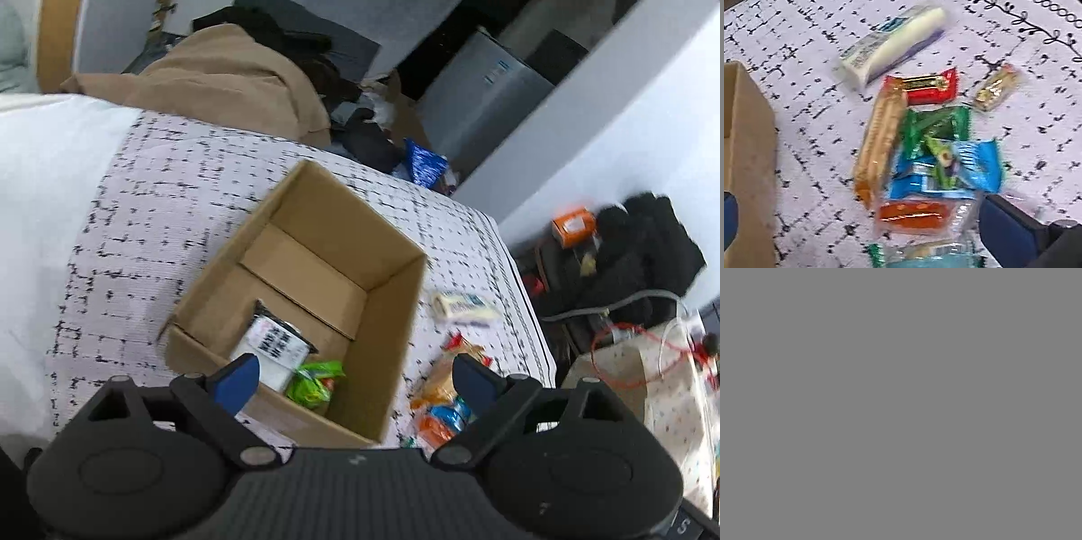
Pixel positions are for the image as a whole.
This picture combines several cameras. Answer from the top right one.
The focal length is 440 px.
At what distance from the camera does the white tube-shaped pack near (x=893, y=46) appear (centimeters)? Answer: Around 42.3 centimeters.
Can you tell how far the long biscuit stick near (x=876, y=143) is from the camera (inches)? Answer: It's 13.3 inches away.
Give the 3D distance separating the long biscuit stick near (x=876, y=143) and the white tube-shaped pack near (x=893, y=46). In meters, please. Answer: Looks like 0.121 meters.
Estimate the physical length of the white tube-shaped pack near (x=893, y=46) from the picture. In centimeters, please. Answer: Maybe 12.4 centimeters.
